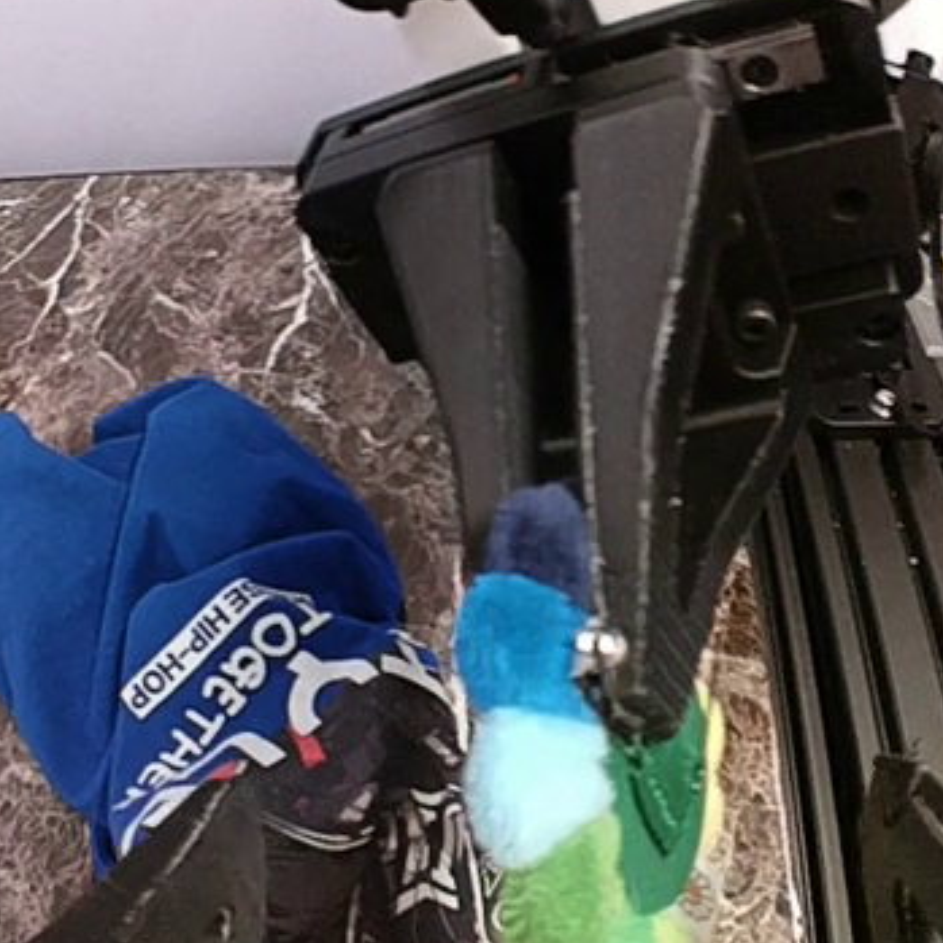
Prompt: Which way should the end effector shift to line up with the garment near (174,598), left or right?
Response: Left

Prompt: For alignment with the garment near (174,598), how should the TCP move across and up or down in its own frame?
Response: Left: 116 millimeters, down: 101 millimeters

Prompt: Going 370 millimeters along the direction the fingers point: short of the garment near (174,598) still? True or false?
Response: False

